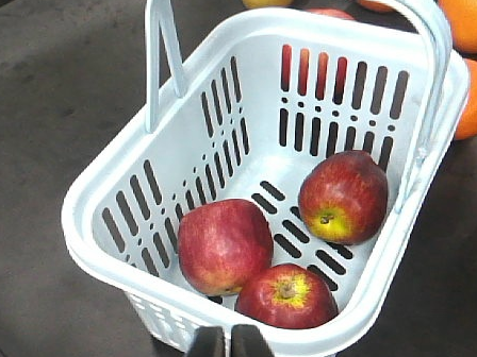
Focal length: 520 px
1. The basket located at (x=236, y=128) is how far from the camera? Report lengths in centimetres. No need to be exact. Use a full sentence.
The distance between the lens and the basket located at (x=236, y=128) is 47 cm.
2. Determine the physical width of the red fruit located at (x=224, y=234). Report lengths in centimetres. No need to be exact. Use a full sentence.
The real width of the red fruit located at (x=224, y=234) is roughly 7 cm.
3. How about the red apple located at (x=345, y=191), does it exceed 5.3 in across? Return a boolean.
false
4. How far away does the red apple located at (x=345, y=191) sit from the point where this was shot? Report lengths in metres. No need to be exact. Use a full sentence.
The red apple located at (x=345, y=191) sits 0.41 m from the camera.
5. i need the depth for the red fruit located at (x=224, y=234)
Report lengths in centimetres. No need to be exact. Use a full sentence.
The camera is separated from the red fruit located at (x=224, y=234) by 39 cm.
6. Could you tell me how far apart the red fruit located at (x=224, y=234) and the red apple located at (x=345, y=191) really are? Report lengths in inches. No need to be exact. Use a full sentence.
In the real scene, the red fruit located at (x=224, y=234) and the red apple located at (x=345, y=191) are separated by 4 in, point to point.
